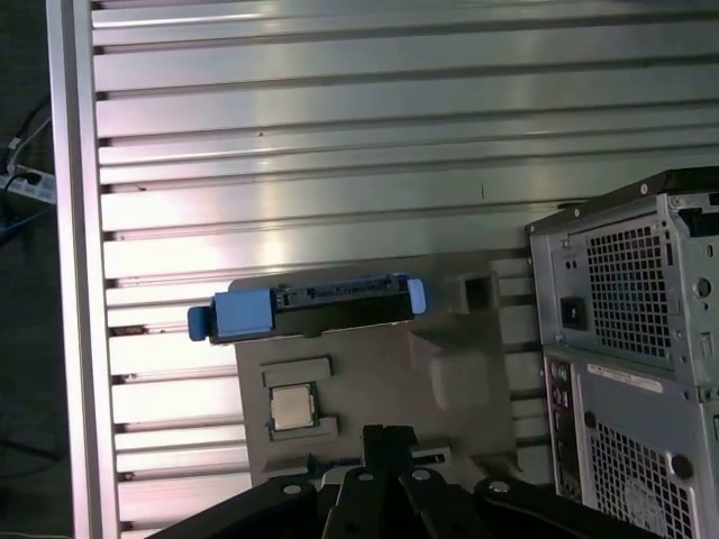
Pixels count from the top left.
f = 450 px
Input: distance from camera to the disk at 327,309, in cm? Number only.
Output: 21.8
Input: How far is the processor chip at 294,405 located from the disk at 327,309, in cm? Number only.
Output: 16.4
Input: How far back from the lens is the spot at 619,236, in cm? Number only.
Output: 27.5
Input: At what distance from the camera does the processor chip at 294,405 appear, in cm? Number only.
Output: 35.2
